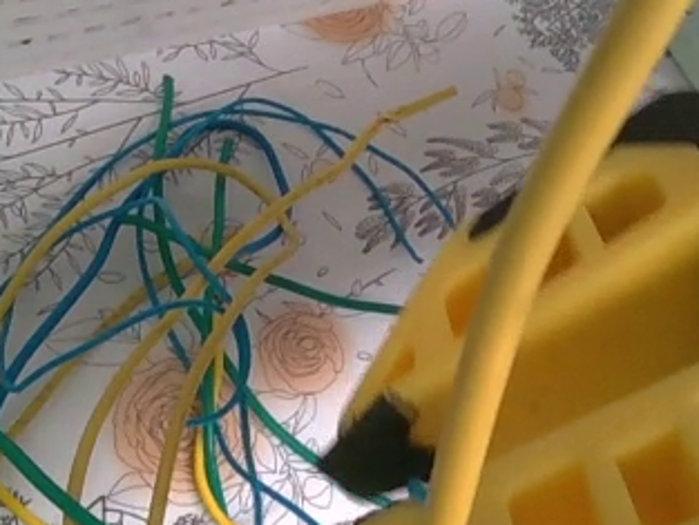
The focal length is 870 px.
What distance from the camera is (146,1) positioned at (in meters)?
0.237

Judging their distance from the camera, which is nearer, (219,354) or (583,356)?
(583,356)

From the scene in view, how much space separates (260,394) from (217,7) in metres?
0.115

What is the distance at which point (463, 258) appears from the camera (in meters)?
0.126

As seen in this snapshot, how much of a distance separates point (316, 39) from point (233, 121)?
0.170 ft

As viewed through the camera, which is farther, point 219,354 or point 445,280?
point 219,354

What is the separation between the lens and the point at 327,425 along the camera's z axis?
0.256 m

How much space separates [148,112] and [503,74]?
14.1 centimetres

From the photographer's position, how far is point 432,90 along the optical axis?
325mm

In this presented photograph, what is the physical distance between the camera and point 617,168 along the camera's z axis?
12.0 centimetres

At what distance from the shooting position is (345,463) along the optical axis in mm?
123

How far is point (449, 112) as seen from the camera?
0.324 metres

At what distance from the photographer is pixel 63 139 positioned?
0.266 meters

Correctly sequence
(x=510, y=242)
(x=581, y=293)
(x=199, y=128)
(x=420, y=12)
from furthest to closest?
(x=420, y=12) → (x=199, y=128) → (x=581, y=293) → (x=510, y=242)

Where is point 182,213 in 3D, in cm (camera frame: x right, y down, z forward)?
(-5.1, -1.5, 26.9)

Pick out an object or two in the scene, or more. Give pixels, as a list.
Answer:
- yellow strand [550,206]

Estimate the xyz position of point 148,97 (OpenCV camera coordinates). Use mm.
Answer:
(-64, -52, 282)

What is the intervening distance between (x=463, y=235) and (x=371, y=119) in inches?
7.30
